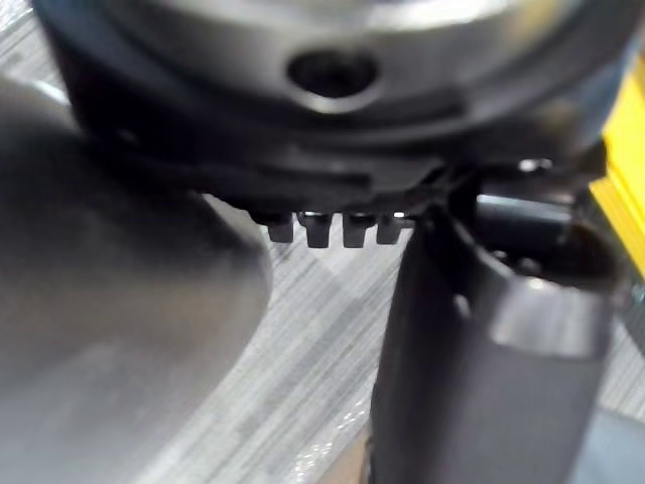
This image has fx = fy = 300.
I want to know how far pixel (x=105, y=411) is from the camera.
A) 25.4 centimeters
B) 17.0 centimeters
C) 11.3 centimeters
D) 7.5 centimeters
D) 7.5 centimeters
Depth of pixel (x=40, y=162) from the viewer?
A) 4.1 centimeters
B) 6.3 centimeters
B) 6.3 centimeters
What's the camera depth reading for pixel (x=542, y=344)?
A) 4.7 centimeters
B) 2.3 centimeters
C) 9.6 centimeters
A) 4.7 centimeters
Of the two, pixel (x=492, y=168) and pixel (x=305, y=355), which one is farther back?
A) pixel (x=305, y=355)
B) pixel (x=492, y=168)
A) pixel (x=305, y=355)
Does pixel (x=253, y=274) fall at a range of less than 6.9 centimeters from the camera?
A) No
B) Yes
A) No
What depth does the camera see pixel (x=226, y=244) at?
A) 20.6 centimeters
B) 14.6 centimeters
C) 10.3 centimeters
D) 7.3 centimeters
C) 10.3 centimeters
